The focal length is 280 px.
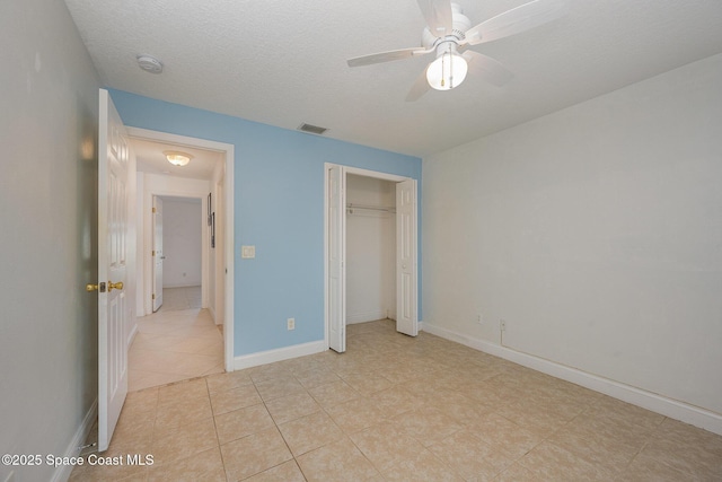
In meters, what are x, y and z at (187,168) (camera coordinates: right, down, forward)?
(-2.81, -1.17, 4.58)

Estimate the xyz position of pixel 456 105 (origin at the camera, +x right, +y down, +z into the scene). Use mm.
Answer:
(869, -1234, 2574)

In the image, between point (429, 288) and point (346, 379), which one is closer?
point (346, 379)

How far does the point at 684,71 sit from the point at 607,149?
62 centimetres

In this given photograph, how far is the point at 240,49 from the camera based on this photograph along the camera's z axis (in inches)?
73.0

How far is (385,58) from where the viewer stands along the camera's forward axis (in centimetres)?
146

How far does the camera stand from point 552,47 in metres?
1.83

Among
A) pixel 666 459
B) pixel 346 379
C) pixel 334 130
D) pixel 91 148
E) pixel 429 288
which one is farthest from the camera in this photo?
pixel 429 288

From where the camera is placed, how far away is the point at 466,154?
3.56 m

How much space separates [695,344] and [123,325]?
416cm

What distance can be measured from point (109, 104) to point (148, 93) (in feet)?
2.61

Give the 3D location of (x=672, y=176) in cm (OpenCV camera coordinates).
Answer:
(231, -48, 209)

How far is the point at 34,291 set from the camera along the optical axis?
3.93ft

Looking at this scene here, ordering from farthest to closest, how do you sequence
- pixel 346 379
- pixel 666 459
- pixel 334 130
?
1. pixel 334 130
2. pixel 346 379
3. pixel 666 459

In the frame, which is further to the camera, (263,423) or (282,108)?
(282,108)

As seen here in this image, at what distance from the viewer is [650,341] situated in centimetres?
218

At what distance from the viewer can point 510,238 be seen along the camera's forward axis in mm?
3096

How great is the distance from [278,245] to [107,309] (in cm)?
157

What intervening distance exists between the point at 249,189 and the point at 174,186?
3.22 m

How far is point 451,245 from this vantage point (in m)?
3.75

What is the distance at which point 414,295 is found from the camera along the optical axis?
3.87m

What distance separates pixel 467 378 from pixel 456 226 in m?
1.83

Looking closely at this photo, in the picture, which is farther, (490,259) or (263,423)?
(490,259)
